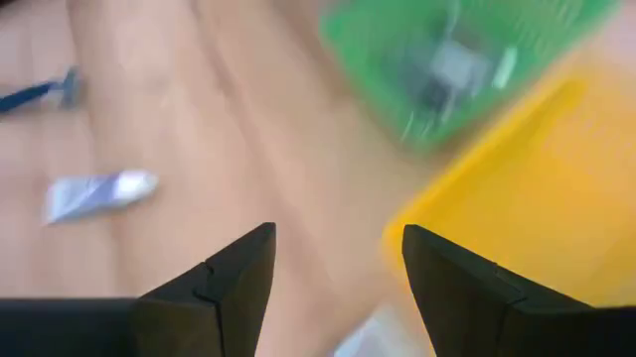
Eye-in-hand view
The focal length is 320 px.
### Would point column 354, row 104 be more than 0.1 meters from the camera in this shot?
yes

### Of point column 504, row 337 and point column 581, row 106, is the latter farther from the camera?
yes

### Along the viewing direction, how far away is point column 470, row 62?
About 0.242 meters.

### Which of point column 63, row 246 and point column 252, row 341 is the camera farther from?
Point column 63, row 246, it's more distant.

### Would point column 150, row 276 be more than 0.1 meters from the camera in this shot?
yes

